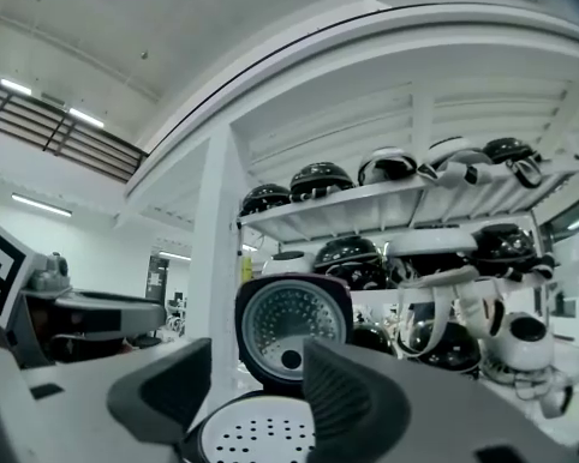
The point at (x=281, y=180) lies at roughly 235.7 cm from the camera.
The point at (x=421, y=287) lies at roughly 54.8 cm from the camera.
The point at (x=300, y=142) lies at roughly 177.7 cm from the camera.
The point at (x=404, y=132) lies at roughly 161.1 cm from the camera.
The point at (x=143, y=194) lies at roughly 190.7 cm from the camera.
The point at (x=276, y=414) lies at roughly 27.1 cm from the camera.
